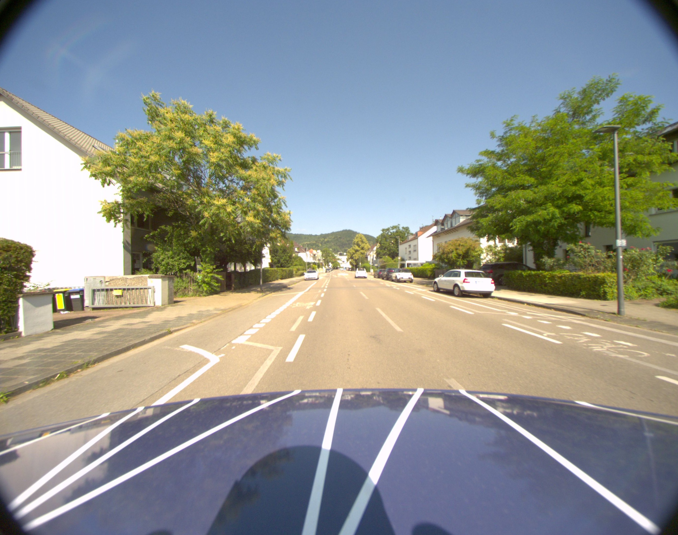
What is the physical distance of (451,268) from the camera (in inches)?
957

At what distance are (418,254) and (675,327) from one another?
44065 millimetres

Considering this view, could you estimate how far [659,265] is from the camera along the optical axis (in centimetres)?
1136

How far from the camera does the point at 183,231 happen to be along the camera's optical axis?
15.1m

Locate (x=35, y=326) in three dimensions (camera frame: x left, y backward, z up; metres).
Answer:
(7.24, -5.67, -1.35)

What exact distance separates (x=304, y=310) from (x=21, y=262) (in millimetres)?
7309

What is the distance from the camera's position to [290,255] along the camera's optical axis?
36.6 metres

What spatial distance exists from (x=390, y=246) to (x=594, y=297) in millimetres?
63585

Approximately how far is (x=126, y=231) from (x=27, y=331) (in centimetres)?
973

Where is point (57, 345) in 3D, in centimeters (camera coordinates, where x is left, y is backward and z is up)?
(639, -538, -169)

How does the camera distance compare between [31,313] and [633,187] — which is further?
[633,187]

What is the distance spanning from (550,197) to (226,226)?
16100 mm

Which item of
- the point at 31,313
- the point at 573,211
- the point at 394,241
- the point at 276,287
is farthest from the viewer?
the point at 394,241

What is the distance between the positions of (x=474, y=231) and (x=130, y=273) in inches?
867

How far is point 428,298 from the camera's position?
41.2 ft

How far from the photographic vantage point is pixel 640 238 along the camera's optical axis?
11.2 m

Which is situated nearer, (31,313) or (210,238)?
(31,313)

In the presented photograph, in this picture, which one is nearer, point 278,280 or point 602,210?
point 602,210

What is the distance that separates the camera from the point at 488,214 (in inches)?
613

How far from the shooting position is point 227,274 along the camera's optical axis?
740 inches

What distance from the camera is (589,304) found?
961 centimetres

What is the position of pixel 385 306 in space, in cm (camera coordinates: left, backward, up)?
(-193, -1010, -154)

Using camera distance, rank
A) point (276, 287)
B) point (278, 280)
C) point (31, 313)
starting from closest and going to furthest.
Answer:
point (31, 313), point (276, 287), point (278, 280)
